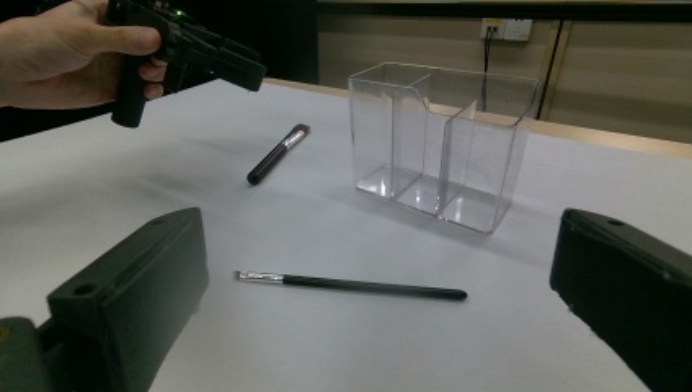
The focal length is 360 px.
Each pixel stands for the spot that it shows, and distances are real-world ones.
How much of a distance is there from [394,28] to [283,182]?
1393 millimetres

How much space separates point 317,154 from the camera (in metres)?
0.39

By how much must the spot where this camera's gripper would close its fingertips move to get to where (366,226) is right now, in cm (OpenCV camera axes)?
(0.8, 1.5, 16.5)

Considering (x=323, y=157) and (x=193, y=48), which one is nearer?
(x=193, y=48)

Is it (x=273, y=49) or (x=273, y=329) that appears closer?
(x=273, y=329)

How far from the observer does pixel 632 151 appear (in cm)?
36.0

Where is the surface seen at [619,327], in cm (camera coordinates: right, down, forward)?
(5.8, 2.7, 7.4)

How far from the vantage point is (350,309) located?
211 millimetres

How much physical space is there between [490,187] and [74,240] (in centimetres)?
32.1

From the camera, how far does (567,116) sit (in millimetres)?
1339

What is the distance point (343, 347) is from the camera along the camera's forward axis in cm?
19.0

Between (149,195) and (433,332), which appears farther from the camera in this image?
(149,195)

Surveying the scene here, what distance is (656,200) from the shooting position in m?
0.29

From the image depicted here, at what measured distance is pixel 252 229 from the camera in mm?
281

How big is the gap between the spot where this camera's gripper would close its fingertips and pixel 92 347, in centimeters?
7.7

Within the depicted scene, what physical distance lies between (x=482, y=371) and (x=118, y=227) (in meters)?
0.29

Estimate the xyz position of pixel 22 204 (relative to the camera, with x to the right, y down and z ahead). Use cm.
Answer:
(-30.2, 0.8, 32.9)

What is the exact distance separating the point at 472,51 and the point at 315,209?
1.34m

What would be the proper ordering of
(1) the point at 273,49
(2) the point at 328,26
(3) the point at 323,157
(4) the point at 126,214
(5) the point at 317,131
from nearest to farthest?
(4) the point at 126,214 < (3) the point at 323,157 < (5) the point at 317,131 < (1) the point at 273,49 < (2) the point at 328,26

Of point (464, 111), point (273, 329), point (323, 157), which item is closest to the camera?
point (273, 329)

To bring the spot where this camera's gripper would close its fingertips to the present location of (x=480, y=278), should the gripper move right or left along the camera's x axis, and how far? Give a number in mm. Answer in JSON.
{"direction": "right", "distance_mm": 78}

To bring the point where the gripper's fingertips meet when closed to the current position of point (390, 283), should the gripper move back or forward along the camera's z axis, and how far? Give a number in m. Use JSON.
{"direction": "forward", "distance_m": 0.114}

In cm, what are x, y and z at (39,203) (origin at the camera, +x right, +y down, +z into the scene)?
(-28.6, 0.6, 33.0)

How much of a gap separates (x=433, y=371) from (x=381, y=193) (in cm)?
15.8

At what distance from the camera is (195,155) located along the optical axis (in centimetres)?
40.3

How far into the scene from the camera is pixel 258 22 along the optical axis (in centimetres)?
131.2

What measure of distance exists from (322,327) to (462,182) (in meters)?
0.14
